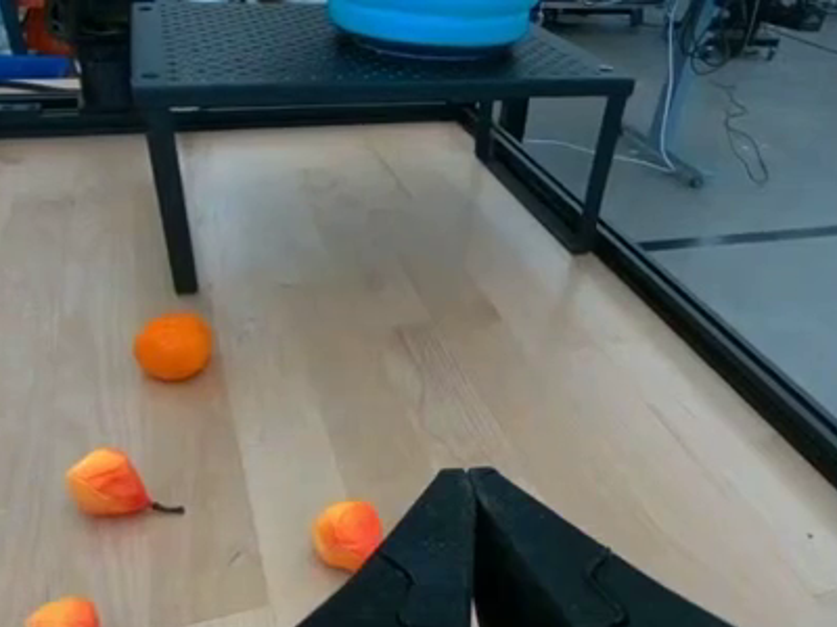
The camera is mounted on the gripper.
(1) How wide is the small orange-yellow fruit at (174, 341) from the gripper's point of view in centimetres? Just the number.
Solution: 4.1
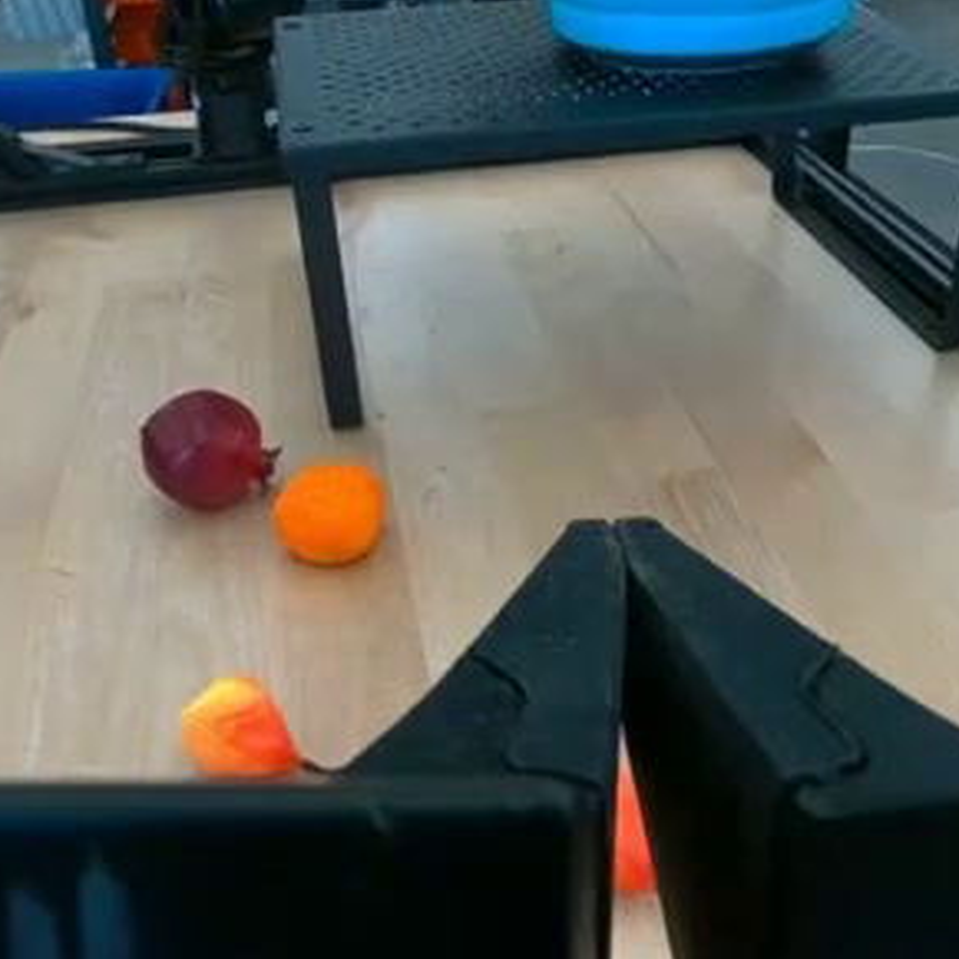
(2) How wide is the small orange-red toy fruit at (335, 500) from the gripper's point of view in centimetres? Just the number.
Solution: 4.1
